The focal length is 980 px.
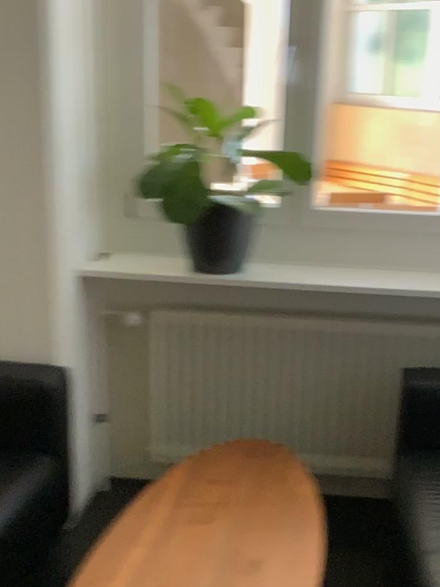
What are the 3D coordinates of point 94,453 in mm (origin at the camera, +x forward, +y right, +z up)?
(3789, -487, -623)

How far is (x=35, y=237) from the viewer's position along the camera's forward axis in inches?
126

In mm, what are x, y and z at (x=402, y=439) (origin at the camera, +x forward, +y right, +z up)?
(3129, 589, -473)

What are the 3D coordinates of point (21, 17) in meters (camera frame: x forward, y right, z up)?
(3.04, -0.59, 0.82)

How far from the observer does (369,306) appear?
3.40 metres

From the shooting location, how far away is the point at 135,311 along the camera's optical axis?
359 cm

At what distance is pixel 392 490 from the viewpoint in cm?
297

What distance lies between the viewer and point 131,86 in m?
3.74

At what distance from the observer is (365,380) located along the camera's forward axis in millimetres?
3503

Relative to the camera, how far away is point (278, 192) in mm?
3440

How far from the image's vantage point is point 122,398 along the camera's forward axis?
3697mm

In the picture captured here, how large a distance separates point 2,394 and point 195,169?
0.98 m

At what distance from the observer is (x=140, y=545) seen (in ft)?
8.19
